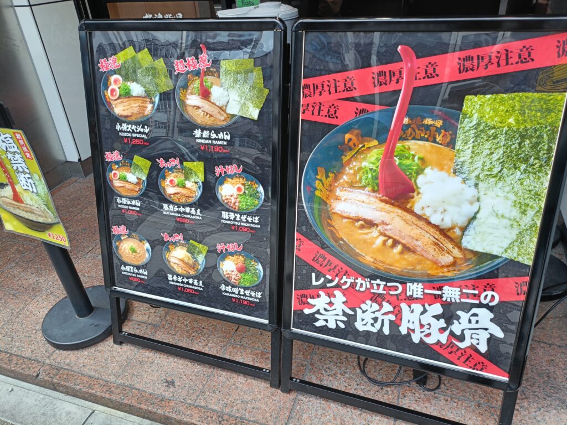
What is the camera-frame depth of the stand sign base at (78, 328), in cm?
161.3
